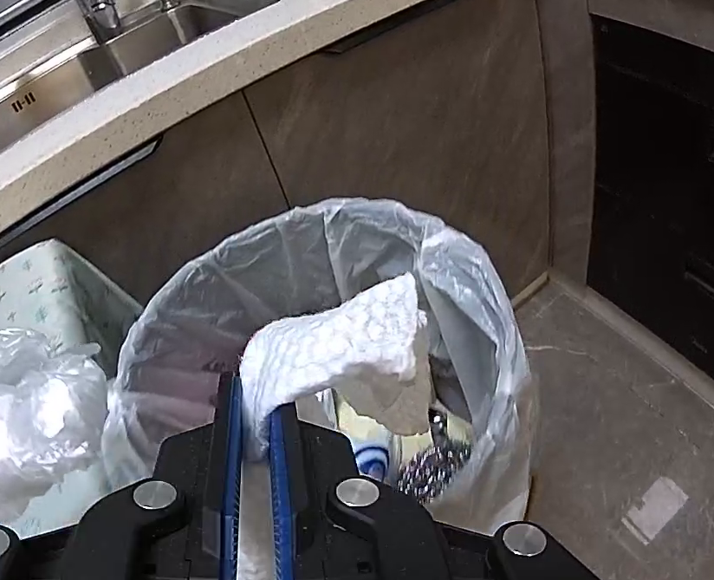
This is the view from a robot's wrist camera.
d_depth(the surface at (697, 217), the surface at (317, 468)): 0.641 m
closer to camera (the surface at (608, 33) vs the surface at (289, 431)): The surface at (289, 431)
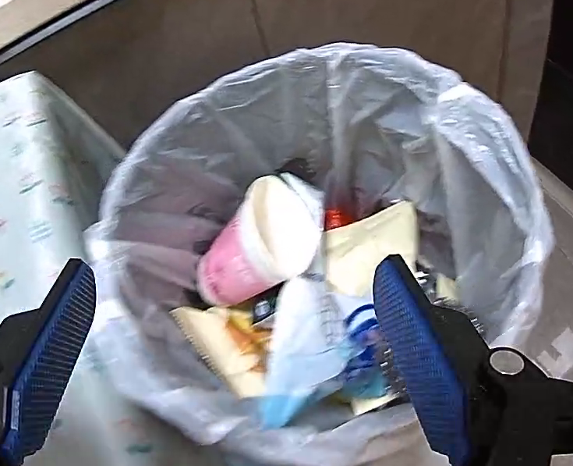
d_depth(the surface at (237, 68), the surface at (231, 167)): 0.213 m
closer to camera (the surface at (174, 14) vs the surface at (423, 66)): The surface at (423, 66)
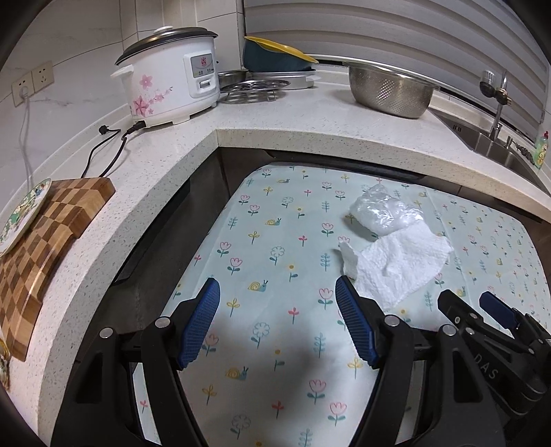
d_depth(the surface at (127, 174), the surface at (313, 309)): 0.071 m
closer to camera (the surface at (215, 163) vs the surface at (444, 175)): The surface at (444, 175)
